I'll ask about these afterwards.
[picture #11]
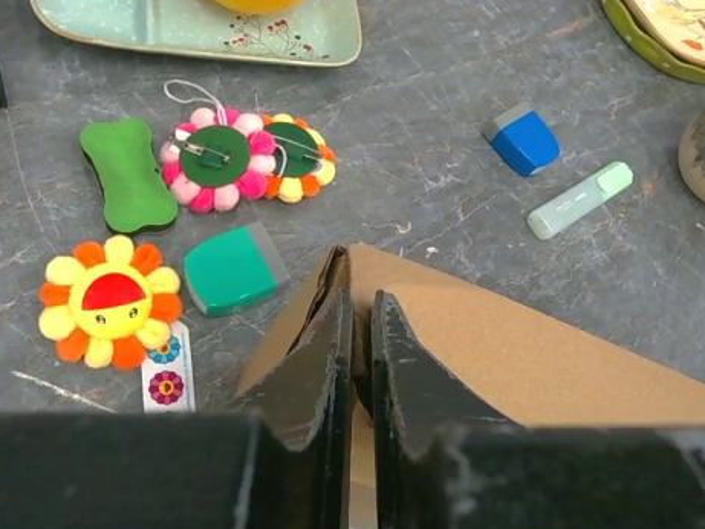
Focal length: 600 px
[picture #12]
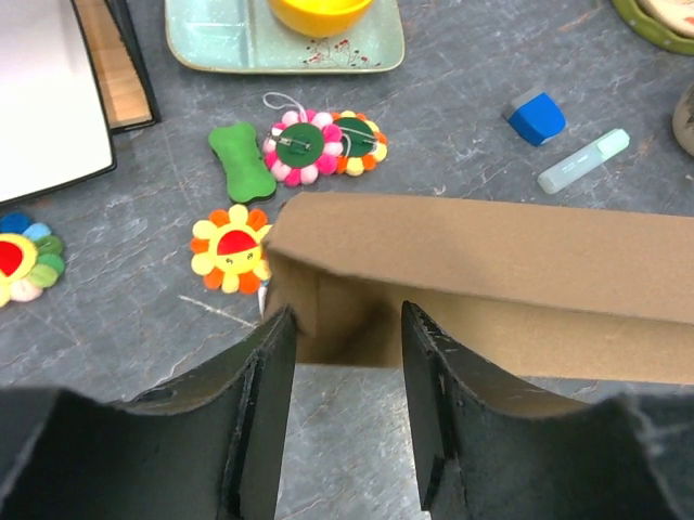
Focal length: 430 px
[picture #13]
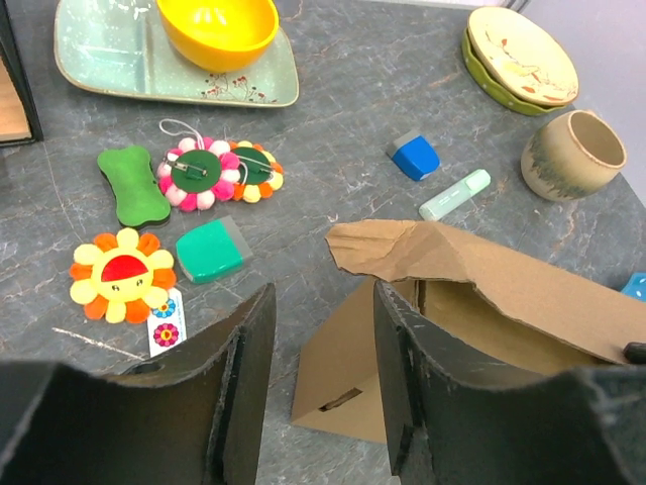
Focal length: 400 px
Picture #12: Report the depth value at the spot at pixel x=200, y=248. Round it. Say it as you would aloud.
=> thirty-two centimetres
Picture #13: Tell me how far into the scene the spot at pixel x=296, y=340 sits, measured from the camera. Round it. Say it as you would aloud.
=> thirty-two centimetres
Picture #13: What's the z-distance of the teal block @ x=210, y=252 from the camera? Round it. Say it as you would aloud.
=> thirty-one centimetres
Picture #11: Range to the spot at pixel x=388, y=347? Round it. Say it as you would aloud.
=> eleven centimetres
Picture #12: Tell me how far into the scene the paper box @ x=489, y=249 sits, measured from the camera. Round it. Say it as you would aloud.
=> sixteen centimetres
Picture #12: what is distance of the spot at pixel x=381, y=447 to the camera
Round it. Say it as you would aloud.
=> thirty-one centimetres
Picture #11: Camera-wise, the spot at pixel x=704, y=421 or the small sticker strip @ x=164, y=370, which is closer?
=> the spot at pixel x=704, y=421
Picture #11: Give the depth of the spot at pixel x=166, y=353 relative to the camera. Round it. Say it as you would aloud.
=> thirty-three centimetres
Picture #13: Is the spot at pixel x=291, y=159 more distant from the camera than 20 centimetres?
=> yes
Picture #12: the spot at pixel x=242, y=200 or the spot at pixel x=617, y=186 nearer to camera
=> the spot at pixel x=242, y=200
